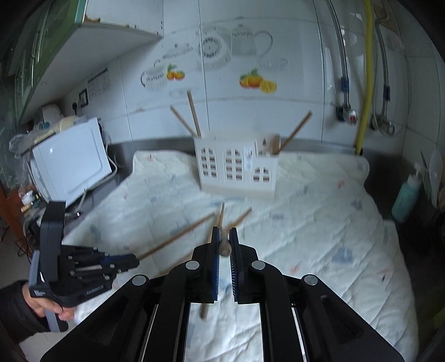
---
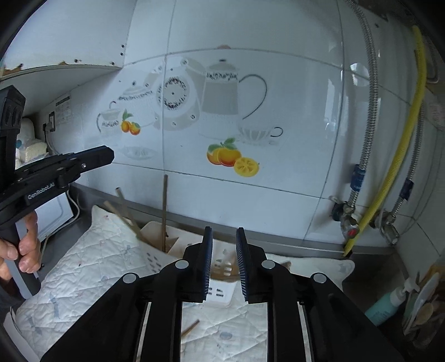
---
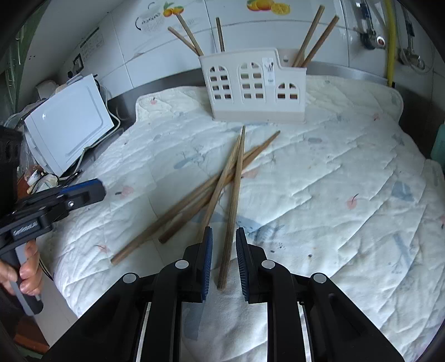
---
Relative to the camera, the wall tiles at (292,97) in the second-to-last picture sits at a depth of 9.3 inches.
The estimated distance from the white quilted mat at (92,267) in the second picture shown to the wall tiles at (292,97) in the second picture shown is 23.2 inches.
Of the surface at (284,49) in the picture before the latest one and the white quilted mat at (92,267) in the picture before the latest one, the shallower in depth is the surface at (284,49) in the picture before the latest one.
